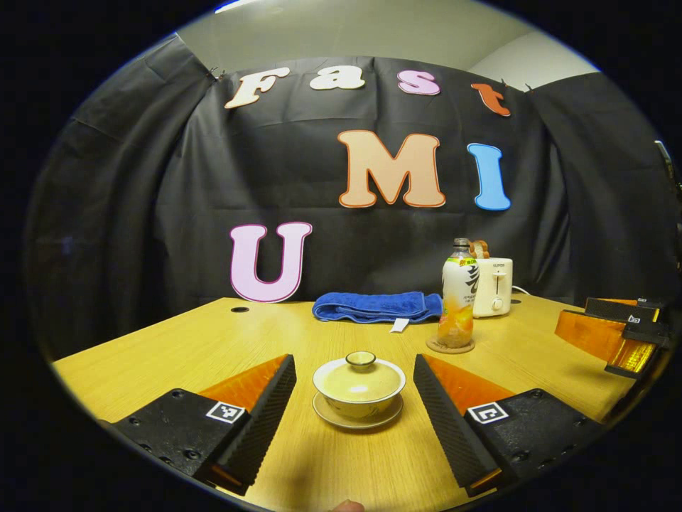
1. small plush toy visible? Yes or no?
no
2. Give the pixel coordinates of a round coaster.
(450,347)
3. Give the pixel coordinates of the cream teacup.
(359,387)
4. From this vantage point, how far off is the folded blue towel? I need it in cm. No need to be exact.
57
